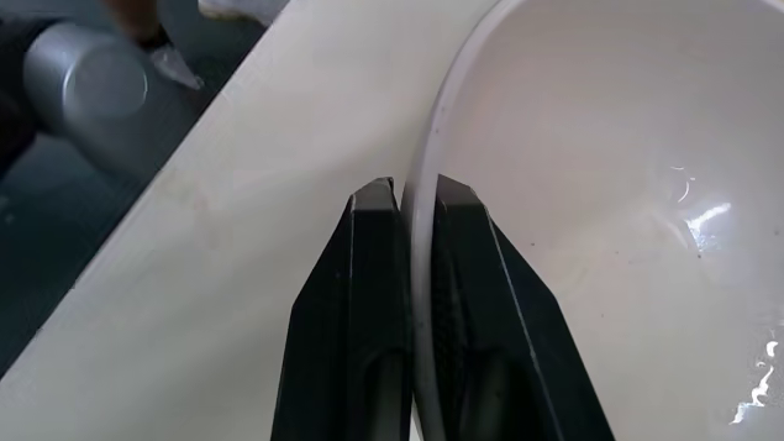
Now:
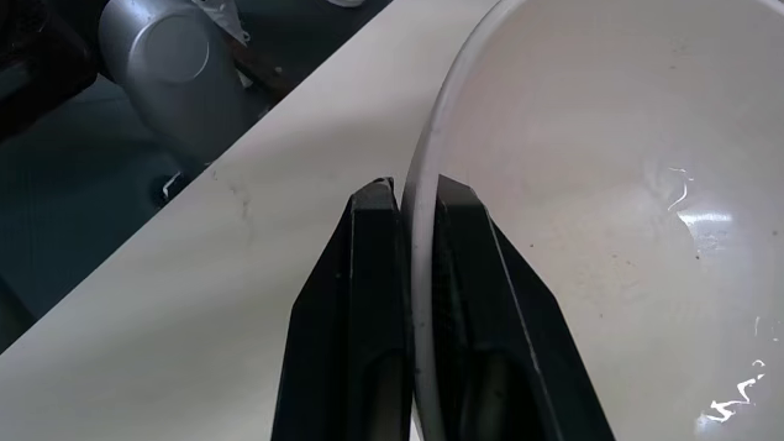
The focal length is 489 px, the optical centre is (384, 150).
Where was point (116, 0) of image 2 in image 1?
[36, 45]
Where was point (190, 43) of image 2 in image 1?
[124, 74]
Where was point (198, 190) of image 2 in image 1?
[151, 196]
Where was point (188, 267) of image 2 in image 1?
[159, 276]
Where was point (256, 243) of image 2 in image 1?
[226, 235]
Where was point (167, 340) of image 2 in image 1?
[153, 356]
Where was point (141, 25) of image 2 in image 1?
[67, 65]
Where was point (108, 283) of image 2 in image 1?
[74, 313]
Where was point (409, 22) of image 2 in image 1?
out of view
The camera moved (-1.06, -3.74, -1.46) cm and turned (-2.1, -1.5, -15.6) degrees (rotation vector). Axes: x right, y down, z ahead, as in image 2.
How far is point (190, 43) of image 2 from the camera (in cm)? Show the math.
In image 1: (124, 74)
Lens distortion: small
Without the rotation = (124, 74) rotated by (2.1, 1.5, 15.6) degrees = (170, -9)
Parallax in y = -9 - 43 = -52 px
Pixels from centre = -9 - 150 = -159 px
Depth = (focal length × move down - pixels from centre × move ahead) / parallax = (489 × (-3.74) - (-159) × (-1.46)) / (-52) = (-1828.86 - 232.14) / (-52) = -2061 / (-52) = 39.6 cm
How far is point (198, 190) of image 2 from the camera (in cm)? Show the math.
In image 1: (151, 196)
Lens distortion: small
Without the rotation = (151, 196) rotated by (2.1, 1.5, 15.6) degrees = (165, 116)
Parallax in y = 116 - 190 = -74 px
Pixels from centre = 116 - 150 = -34 px
Depth = (focal length × move down - pixels from centre × move ahead) / parallax = (489 × (-3.74) - (-34) × (-1.46)) / (-74) = (-1828.86 - 49.64) / (-74) = -1878.5 / (-74) = 25.4 cm
